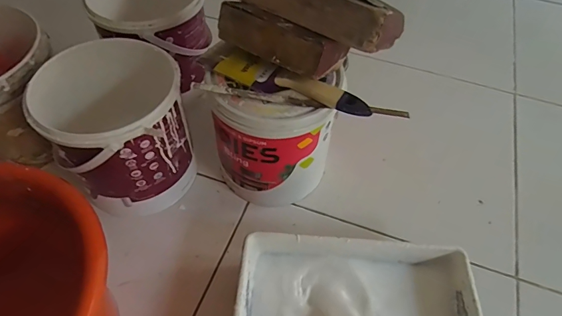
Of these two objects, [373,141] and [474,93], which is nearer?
[373,141]

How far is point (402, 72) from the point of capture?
77.8 cm

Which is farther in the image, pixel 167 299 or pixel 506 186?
pixel 506 186

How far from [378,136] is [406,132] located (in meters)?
0.054

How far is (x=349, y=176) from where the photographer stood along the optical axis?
635 mm

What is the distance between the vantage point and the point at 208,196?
1.964 ft

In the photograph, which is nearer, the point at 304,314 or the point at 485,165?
the point at 304,314

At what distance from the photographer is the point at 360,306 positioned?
479 mm

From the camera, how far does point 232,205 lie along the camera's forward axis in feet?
1.945

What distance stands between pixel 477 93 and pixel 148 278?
688 millimetres

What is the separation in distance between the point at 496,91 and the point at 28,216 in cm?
82.6

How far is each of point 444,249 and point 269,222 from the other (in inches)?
9.68

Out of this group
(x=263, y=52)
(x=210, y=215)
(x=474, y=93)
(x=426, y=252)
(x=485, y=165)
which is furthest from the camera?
(x=474, y=93)

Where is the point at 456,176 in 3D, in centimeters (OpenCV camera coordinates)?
(29.1, 3.1, 63.1)

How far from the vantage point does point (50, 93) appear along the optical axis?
1.659ft

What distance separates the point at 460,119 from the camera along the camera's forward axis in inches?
28.05

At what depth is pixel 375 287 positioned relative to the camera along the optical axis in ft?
1.607

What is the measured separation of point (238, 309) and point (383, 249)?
19.6 centimetres

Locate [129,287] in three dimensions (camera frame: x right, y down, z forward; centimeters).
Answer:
(-20.5, 17.6, 51.5)

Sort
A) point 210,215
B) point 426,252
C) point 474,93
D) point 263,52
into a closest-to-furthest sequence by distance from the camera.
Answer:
point 263,52 → point 426,252 → point 210,215 → point 474,93

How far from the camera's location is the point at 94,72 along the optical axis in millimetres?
554

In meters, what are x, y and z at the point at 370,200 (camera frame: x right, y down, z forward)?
(0.145, 0.070, 0.619)

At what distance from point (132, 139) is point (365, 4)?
0.297 m
